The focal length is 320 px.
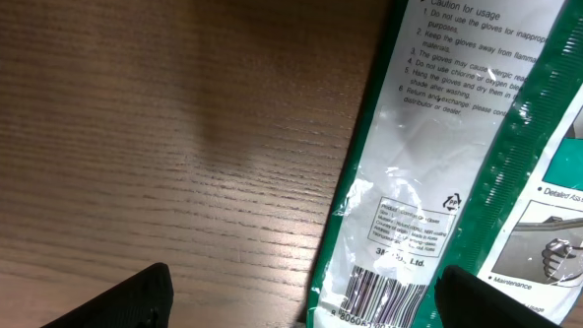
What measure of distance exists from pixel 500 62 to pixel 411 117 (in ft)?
0.120

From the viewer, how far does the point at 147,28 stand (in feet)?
0.404

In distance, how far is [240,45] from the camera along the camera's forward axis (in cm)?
12.4

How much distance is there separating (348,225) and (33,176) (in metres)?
0.141

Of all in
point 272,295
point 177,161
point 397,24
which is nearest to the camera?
point 397,24

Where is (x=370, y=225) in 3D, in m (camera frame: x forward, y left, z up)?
(0.140, -0.035, -0.027)

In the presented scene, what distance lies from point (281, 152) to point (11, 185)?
122 millimetres

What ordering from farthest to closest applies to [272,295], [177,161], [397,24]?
1. [272,295]
2. [177,161]
3. [397,24]

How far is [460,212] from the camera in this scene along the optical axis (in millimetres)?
133

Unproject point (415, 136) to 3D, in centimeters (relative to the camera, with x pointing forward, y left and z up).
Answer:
(12.5, -4.9, 1.1)

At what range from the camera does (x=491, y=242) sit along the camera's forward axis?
137 mm

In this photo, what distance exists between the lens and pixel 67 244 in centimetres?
15.5

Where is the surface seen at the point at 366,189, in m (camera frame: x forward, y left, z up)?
(0.136, -0.032, -0.011)

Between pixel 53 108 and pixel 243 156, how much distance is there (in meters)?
0.080

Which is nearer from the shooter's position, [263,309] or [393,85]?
[393,85]

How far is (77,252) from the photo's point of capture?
15.7 centimetres

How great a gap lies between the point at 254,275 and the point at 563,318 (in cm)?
16.1

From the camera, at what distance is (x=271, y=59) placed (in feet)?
0.412

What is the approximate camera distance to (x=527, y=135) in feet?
0.396

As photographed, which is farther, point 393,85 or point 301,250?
point 301,250

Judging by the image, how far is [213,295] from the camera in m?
0.164

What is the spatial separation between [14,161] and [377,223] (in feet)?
0.527

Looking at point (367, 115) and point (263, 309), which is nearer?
point (367, 115)
